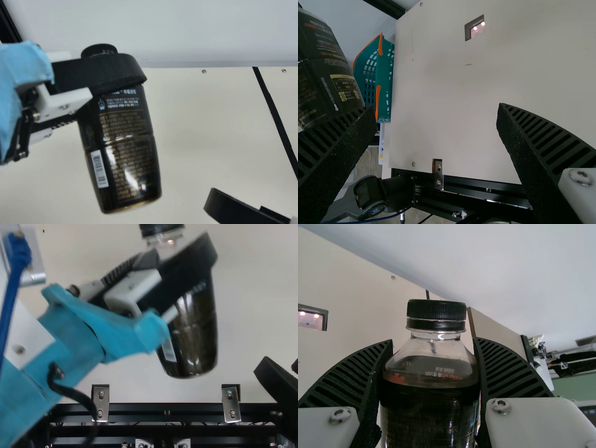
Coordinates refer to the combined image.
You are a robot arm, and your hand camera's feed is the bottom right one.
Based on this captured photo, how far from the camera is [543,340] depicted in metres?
1.388

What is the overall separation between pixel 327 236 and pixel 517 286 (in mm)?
658

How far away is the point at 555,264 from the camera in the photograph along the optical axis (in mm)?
627

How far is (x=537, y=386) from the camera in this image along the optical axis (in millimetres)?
77

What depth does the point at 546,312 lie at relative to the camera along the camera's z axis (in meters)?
0.956

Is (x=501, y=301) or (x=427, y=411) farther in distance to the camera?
(x=501, y=301)

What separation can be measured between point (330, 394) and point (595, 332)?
164.2cm

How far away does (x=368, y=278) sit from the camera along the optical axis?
19.27 inches

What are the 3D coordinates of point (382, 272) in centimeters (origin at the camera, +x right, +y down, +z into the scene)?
(-18.9, -17.6, 52.8)

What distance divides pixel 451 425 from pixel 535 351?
1496 mm

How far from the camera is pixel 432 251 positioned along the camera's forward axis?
1.780 feet

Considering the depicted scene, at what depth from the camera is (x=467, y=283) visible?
0.703 m

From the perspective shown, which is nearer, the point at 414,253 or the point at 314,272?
the point at 314,272

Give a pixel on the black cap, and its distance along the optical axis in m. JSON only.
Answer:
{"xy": [436, 310], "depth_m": 0.100}

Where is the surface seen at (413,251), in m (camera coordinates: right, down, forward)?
(-0.101, -0.240, 0.538)

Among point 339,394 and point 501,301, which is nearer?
point 339,394

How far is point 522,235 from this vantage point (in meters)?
0.513

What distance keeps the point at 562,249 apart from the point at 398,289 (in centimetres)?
53.3
